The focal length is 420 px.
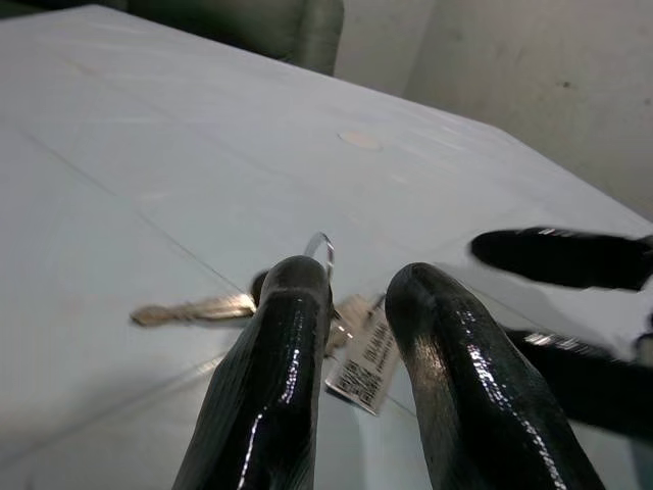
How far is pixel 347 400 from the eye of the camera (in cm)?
14.7

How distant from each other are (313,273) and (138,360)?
0.08m

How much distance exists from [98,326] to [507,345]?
13.4cm

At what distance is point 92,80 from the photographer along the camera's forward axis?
0.36 m

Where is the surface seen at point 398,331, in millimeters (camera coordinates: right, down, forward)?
(16, 21, 96)

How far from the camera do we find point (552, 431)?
5.7 centimetres

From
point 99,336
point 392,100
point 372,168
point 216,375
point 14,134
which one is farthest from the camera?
point 392,100

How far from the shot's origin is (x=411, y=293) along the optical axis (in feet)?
0.29

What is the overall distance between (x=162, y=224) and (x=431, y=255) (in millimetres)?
160

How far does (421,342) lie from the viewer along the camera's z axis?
0.08 m

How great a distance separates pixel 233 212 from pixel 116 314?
0.10m

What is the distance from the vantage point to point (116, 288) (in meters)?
0.16

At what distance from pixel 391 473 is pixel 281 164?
0.24 m

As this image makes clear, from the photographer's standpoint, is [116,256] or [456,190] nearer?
[116,256]

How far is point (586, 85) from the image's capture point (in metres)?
0.86

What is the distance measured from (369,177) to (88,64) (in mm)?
300

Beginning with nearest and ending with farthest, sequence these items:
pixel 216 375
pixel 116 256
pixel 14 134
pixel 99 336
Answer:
pixel 216 375 → pixel 99 336 → pixel 116 256 → pixel 14 134

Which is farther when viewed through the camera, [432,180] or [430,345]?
[432,180]

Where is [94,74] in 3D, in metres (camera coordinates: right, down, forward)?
(-0.222, -0.159, 0.376)

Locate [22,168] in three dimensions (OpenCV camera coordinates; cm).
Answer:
(-16.0, -3.9, 20.9)

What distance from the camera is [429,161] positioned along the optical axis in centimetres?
45.2

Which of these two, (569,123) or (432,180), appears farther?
(569,123)

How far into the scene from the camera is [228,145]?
31.9 cm
